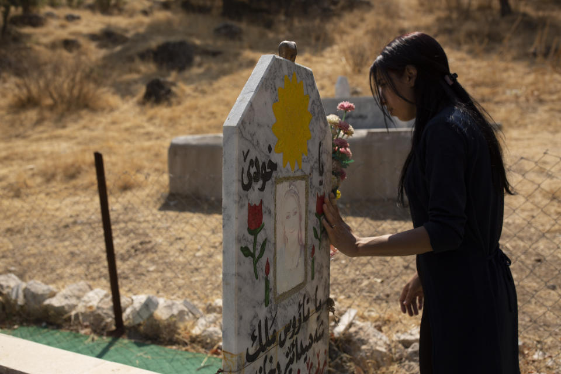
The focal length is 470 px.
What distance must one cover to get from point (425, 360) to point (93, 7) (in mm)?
23851

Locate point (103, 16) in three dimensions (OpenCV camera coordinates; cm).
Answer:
(-785, -756, 2084)

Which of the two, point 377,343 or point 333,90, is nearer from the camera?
point 377,343

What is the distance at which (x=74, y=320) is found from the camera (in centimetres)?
350

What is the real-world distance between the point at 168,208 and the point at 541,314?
4.42 m

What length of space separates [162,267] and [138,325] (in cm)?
122

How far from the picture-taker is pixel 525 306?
11.1ft

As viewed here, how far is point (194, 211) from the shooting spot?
601cm

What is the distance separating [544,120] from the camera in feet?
29.3

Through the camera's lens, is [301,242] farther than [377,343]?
No

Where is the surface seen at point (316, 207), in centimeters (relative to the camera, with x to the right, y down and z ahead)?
(15, 9, 193)

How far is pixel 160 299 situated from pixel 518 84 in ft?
34.2

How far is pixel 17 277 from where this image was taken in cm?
419

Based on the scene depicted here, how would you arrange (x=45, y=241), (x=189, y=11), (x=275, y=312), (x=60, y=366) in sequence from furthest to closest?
1. (x=189, y=11)
2. (x=45, y=241)
3. (x=60, y=366)
4. (x=275, y=312)

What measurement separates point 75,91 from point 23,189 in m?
5.39

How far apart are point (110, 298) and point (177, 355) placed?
91 cm

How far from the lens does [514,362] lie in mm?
1519

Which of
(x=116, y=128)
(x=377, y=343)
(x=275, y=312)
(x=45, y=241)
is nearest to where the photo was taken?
(x=275, y=312)

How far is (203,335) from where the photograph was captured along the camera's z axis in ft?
10.3

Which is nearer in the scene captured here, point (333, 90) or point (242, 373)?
point (242, 373)

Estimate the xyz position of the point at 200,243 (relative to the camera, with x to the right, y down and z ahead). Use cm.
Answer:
(-86, 61, 504)

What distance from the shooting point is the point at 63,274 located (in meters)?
4.57

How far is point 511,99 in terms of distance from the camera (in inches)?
404
